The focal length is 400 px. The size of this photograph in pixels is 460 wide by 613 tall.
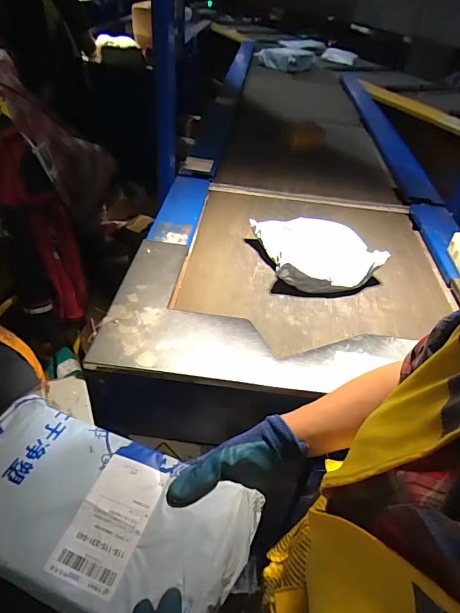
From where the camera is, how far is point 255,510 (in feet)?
1.496

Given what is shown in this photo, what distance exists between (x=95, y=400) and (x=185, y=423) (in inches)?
6.71

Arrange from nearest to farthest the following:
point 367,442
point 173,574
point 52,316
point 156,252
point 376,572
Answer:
point 376,572 → point 367,442 → point 173,574 → point 156,252 → point 52,316

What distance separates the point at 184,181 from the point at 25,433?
0.941 metres

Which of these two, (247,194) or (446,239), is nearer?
(446,239)

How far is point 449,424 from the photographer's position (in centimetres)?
26.3

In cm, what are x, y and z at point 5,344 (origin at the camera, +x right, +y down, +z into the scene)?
(-32.8, 5.6, 58.5)

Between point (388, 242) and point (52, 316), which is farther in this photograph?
point (52, 316)

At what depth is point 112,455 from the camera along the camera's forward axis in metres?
0.480

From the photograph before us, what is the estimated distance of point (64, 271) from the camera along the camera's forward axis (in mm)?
1373

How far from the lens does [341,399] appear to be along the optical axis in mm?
490

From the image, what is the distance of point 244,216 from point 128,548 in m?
0.886

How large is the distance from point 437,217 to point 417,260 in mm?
262

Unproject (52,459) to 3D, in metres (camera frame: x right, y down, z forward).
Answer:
(-0.208, 0.179, 0.470)

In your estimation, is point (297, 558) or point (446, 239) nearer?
point (297, 558)

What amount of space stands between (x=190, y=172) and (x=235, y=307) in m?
0.614

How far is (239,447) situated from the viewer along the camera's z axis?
1.565ft

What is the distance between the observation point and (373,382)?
19.14 inches

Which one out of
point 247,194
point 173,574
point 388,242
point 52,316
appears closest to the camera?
point 173,574

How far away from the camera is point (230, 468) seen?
1.545ft

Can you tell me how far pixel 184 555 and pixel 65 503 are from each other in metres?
0.142

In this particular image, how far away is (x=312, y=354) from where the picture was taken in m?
0.719

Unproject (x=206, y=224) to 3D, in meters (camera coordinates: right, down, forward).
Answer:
(-0.062, -0.218, 1.066)
